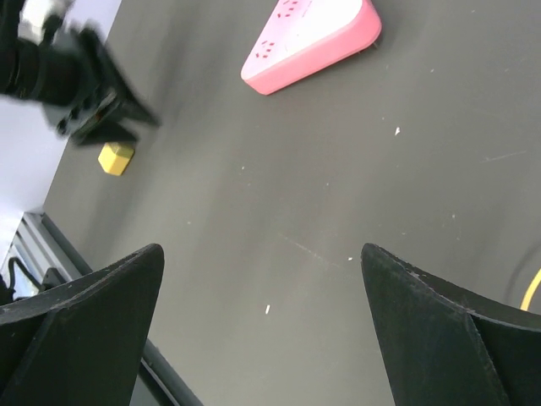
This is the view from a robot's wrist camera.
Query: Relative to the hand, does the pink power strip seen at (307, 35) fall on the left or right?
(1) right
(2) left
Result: 1
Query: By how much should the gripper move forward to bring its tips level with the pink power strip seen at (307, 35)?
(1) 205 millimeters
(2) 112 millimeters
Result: 1
